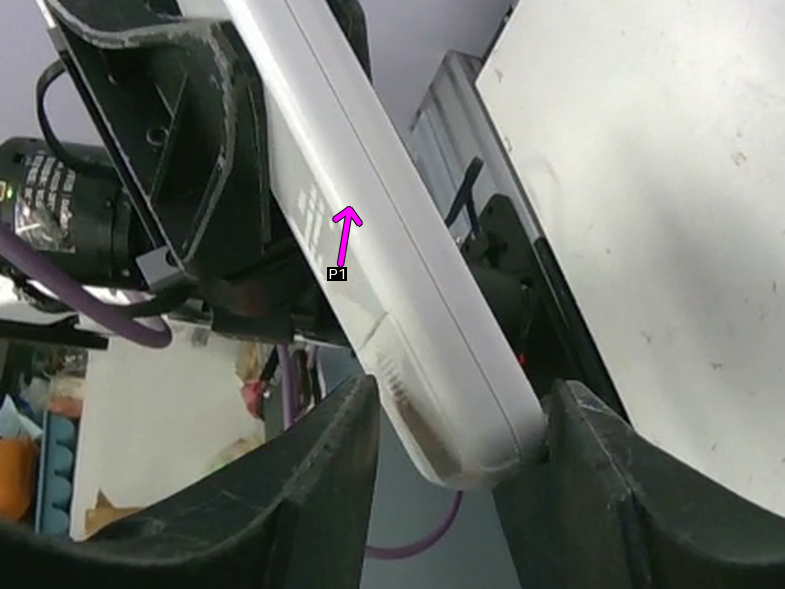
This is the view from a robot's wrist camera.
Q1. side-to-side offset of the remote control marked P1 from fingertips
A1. My estimate is 1.8 centimeters left.

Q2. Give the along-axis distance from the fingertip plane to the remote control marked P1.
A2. Still 0.9 centimeters.

